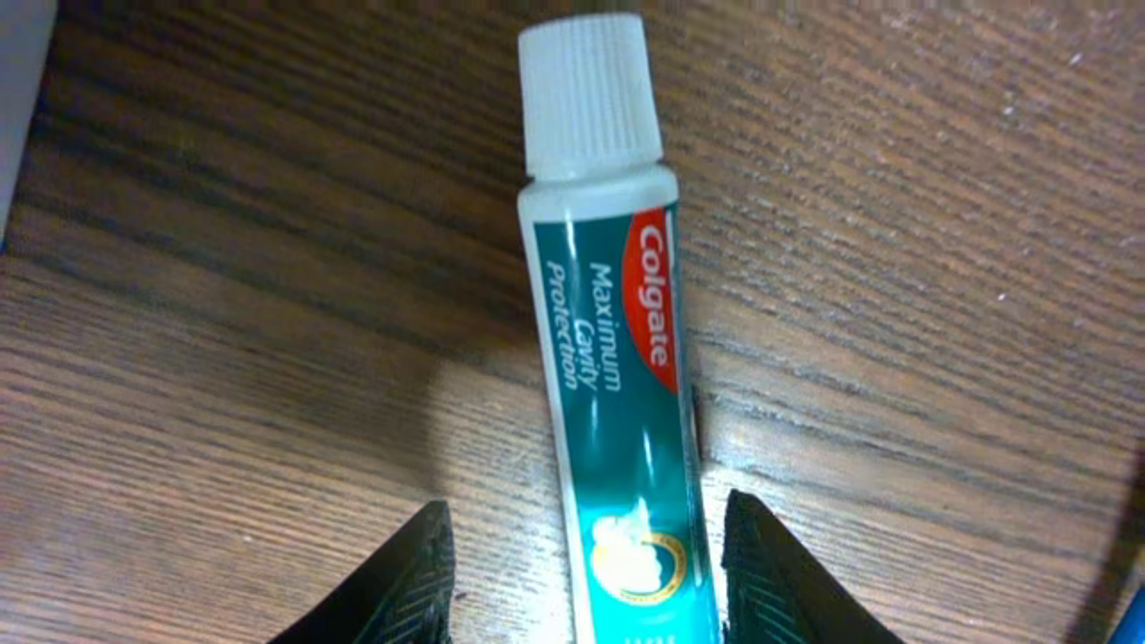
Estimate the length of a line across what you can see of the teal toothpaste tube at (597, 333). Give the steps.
True size ≈ 2.0 cm
Opposite edges: (540, 339), (683, 326)
Size in pixels = √((683 − 540)² + (339 − 326)²) = 144 px
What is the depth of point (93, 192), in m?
0.087
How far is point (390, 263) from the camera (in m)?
0.093
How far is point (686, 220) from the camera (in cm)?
9.4
